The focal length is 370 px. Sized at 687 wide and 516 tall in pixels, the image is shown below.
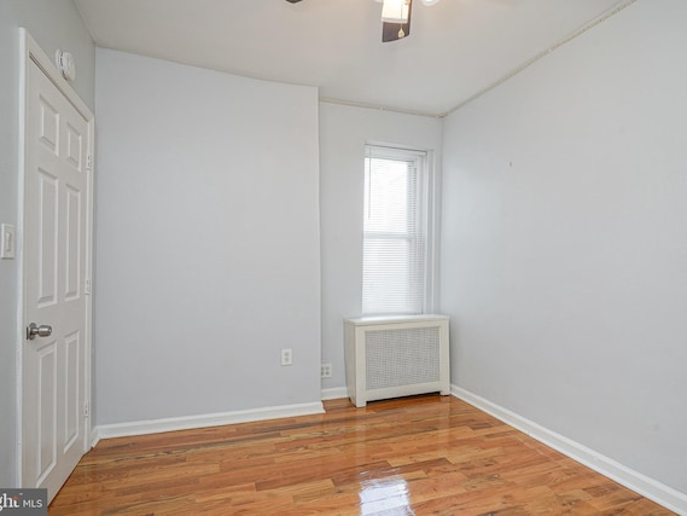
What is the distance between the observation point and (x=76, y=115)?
2157 mm

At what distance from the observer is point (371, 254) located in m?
3.53

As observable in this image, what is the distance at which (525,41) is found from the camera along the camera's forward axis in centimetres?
237

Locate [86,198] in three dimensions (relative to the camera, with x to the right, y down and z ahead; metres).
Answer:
(-1.56, -0.36, 2.29)

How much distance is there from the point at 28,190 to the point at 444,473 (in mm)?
2451

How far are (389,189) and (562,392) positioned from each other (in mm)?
2178

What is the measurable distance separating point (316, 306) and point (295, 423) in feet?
2.92

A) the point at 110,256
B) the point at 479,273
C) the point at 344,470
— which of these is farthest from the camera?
the point at 479,273

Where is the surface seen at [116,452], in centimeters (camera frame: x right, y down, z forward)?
(-141, 121, 234)

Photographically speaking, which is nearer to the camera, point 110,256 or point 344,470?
point 344,470

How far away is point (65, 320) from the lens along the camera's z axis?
6.57ft

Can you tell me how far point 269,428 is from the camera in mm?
2709

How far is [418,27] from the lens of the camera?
2250 mm

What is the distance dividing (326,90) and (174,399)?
2.65m

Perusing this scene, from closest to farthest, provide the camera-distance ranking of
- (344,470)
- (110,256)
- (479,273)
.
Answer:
(344,470)
(110,256)
(479,273)

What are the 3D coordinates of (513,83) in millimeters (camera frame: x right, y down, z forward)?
(1274, -1299, 2762)

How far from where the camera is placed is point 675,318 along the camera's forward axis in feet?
5.81

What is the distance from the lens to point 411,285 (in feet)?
12.1

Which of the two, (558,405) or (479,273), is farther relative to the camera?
(479,273)

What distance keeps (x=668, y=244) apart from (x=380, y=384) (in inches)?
86.7

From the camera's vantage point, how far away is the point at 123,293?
257cm

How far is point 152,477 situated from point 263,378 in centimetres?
97

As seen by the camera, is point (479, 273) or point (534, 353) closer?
point (534, 353)
